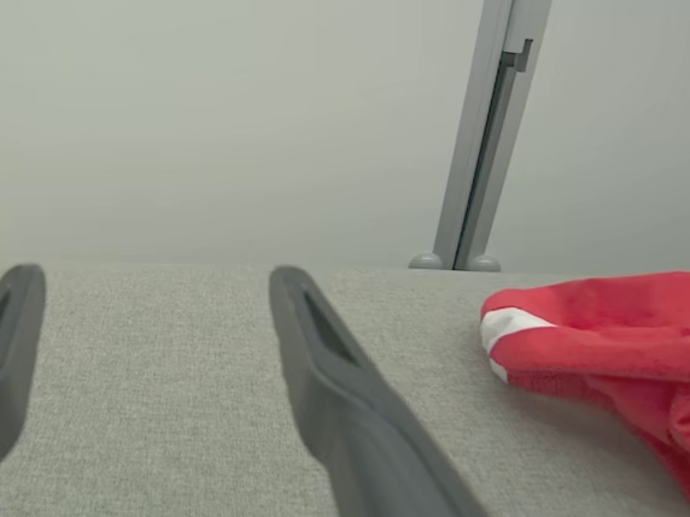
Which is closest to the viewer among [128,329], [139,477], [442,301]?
[139,477]

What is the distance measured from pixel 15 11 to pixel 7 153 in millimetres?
172

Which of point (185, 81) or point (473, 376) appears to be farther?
point (185, 81)

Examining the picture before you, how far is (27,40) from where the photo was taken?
0.603 m

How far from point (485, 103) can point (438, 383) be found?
47.3cm

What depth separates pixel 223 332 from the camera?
365mm

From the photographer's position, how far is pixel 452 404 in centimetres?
33.2

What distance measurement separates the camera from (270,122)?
2.288 ft

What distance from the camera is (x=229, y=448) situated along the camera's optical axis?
0.275m

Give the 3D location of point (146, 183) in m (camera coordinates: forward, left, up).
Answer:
(0.705, 0.242, 0.094)

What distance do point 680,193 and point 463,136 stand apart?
0.273 m

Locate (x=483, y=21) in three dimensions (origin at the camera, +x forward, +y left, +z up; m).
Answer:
(0.690, -0.145, 0.257)

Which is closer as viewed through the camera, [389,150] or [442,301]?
[442,301]

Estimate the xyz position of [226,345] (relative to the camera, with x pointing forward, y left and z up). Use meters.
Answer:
(0.350, 0.069, -0.053)

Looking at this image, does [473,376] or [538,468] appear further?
[473,376]

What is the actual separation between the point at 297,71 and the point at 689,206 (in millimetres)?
503

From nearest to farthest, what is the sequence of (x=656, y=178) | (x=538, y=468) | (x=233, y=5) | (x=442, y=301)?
(x=538, y=468) → (x=442, y=301) → (x=233, y=5) → (x=656, y=178)

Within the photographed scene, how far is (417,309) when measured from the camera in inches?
16.79

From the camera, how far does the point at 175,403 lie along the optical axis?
0.296 m

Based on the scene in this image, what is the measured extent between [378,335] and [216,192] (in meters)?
0.404

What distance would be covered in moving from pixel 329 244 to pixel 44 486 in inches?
22.39

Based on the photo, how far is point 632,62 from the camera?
738 millimetres

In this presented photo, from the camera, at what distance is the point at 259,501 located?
0.253 metres
